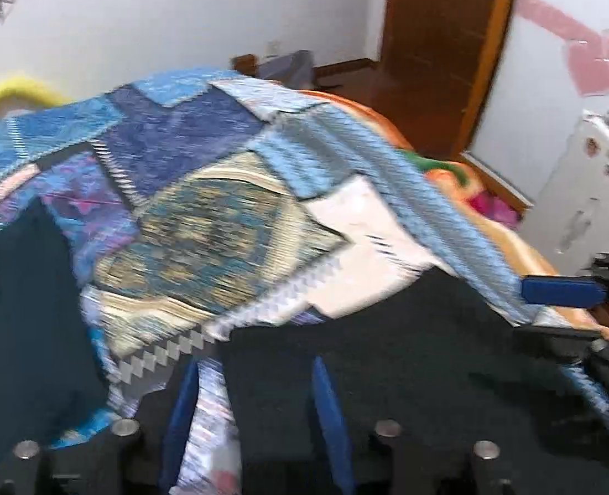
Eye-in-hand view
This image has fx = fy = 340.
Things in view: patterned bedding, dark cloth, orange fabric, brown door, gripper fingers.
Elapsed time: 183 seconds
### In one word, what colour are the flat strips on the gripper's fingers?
Blue

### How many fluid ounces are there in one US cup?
Eight fluid ounces

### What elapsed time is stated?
183 seconds

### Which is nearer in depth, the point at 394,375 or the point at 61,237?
the point at 394,375

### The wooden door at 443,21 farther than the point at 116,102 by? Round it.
1.02 metres

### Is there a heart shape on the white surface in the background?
Yes, there is a heart shape on it.

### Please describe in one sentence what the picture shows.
Dark cloth lies on patchwork-patterned bedding in a room, with parts of a gripper visible at the edges of the view.

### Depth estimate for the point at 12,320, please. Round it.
0.25 metres

